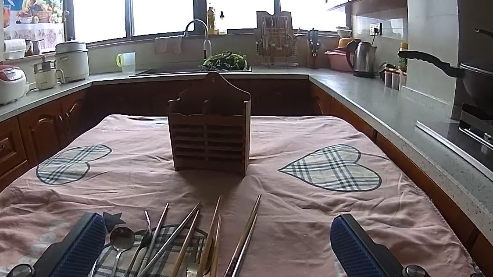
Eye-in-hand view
is a 3.5 inches opening between the fingers too small for the wooden utensil holder located at [209, 138]? Reply YES or NO.
Answer:
YES
Which way, left or right, should the spoon located at [119, 241] be dragged across the image to reach the wooden utensil holder located at [209, 138]?
Answer:
right
Compared with the wooden utensil holder located at [209, 138], is the spoon located at [119, 241] farther from the camera or closer to it?
Answer:
closer
Tell me whether the spoon located at [119, 241] needs to go down or up in the image to reach the wooden utensil holder located at [209, 138].
Answer:
up
